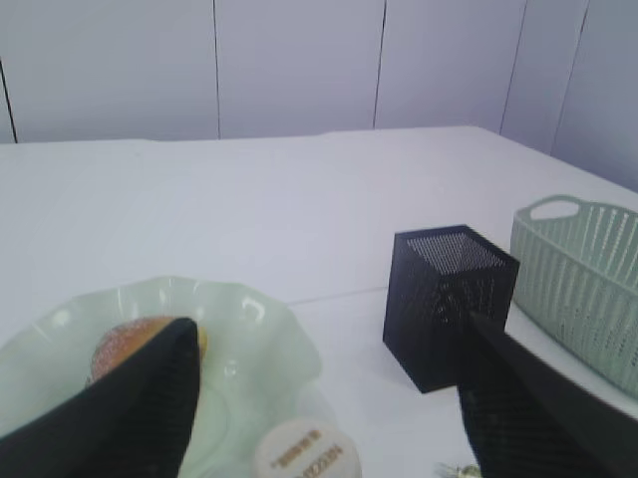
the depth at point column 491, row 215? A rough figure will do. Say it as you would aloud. Seventy-one centimetres.
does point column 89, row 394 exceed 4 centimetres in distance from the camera Yes.
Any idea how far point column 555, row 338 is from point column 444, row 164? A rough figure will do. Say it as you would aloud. Fifty centimetres.
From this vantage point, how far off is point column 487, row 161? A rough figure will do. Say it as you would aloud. Ninety-four centimetres.
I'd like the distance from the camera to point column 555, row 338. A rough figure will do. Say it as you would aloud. Forty-six centimetres.
